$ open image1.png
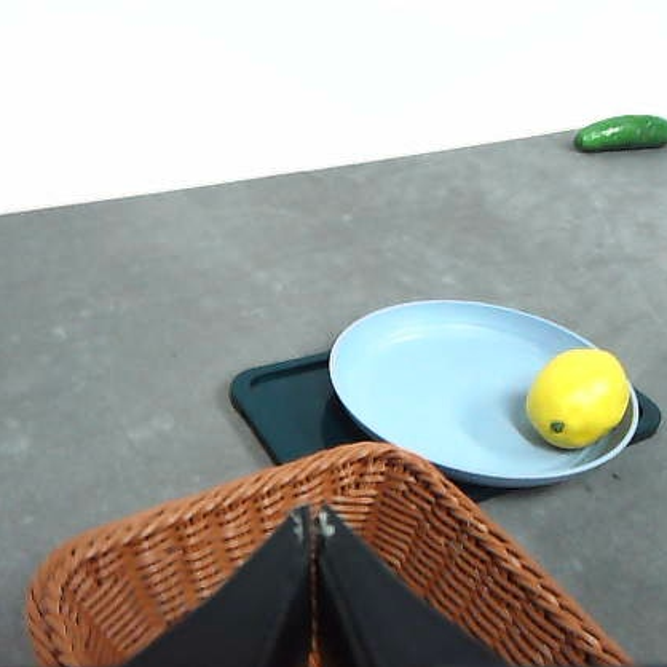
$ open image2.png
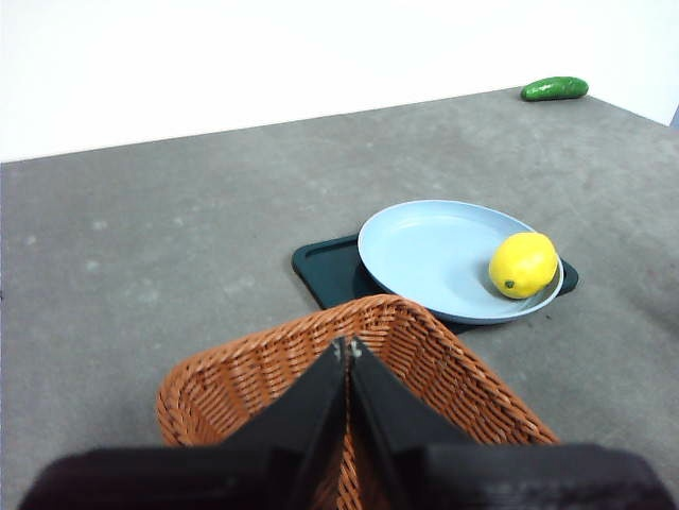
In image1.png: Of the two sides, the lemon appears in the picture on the right.
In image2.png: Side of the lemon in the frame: right.
